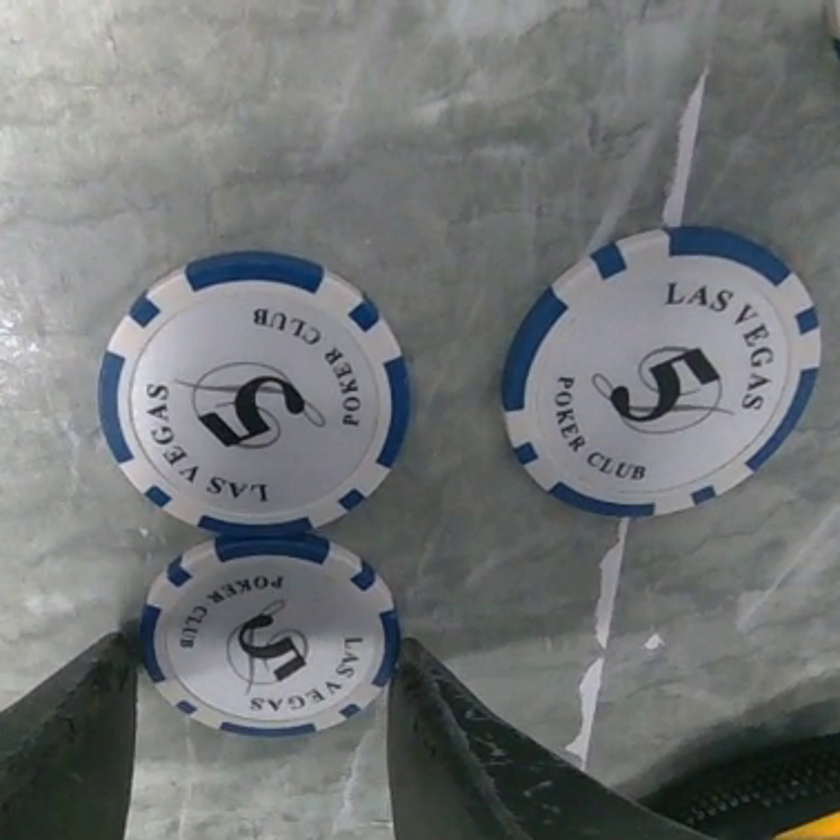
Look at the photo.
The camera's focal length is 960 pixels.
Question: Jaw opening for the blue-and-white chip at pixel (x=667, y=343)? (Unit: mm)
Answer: About 40 mm

